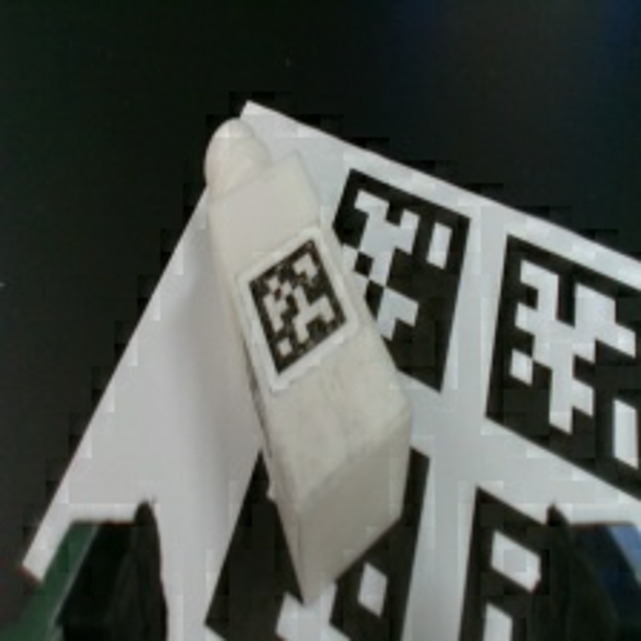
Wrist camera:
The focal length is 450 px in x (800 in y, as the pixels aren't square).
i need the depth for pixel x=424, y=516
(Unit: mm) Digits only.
125

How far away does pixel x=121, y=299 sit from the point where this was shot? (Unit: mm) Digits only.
160

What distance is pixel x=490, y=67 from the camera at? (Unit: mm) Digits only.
204

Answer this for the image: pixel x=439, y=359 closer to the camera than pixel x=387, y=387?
Nope.

